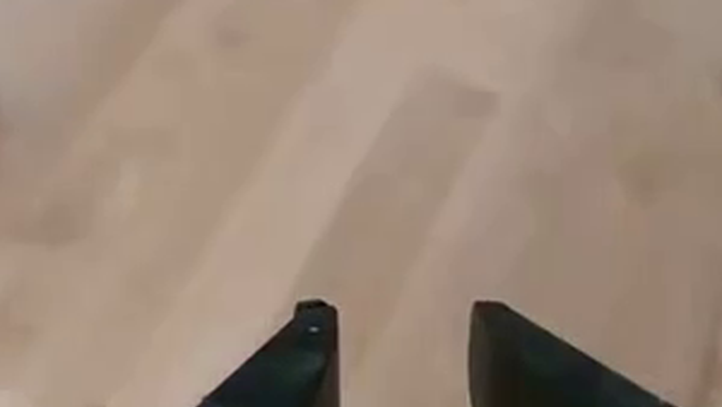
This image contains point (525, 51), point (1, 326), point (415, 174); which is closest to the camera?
point (1, 326)

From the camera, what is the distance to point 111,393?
1.131 ft

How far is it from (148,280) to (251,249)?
0.169 ft

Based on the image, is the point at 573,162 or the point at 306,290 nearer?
the point at 306,290

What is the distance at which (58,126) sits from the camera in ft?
1.338

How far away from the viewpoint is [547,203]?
1.300 feet

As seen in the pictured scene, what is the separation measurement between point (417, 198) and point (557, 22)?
0.142 metres

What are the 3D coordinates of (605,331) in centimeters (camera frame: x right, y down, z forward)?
(11.4, 5.9, 36.6)

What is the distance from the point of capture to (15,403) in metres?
0.341

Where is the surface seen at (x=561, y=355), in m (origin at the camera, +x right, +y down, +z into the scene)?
(0.022, 0.017, 0.088)

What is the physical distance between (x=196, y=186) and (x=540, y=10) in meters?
0.222

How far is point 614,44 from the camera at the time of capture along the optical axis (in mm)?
445

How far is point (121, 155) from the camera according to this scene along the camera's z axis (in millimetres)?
401

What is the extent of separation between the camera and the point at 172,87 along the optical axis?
422mm

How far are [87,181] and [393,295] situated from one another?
165mm

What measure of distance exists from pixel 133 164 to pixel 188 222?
0.045m

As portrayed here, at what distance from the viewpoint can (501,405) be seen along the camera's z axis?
9.0 cm

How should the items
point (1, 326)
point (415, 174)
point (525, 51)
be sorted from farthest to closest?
point (525, 51), point (415, 174), point (1, 326)

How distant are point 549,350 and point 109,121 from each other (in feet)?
1.188

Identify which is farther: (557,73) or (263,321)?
(557,73)

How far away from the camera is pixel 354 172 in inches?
15.79

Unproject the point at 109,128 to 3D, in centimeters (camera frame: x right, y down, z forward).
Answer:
(-13.3, -3.9, 40.8)

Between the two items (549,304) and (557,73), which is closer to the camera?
(549,304)
